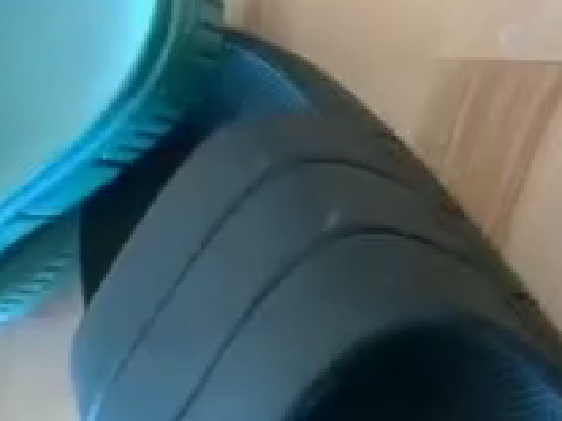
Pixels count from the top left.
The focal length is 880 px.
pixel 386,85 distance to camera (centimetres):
24.2
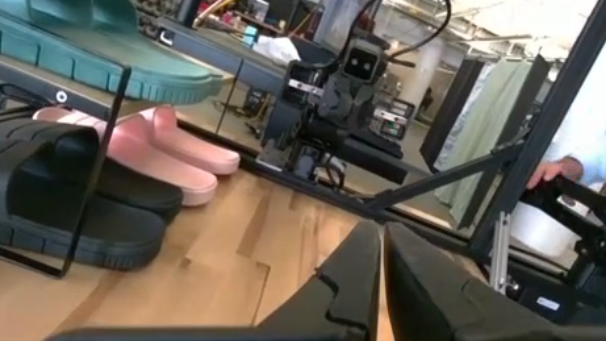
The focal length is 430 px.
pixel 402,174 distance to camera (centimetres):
106.8
